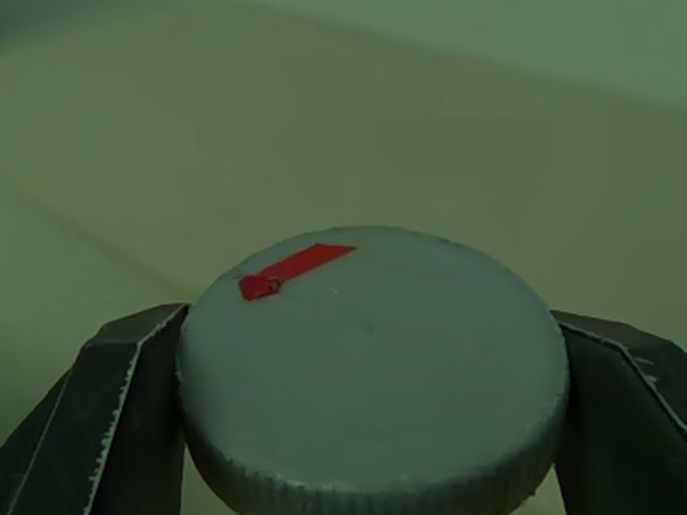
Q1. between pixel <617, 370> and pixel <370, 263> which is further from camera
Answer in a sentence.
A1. I'd go with pixel <370, 263>.

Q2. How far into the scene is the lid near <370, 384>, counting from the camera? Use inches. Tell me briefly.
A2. 3.3 inches, roughly.

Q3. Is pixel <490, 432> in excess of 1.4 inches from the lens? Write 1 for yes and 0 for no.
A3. 1

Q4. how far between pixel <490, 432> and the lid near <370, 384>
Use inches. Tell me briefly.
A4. 0.6 inches

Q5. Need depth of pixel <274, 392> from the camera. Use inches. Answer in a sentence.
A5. Its depth is about 3.3 inches.

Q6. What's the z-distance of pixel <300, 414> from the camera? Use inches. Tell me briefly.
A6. Maybe 3.2 inches.

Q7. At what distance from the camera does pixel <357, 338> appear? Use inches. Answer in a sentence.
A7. I'd estimate 3.6 inches.

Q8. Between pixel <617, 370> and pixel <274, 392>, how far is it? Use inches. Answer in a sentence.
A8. That's roughly 1.5 inches.

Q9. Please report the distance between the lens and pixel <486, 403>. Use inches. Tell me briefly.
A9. 3.2 inches, roughly.

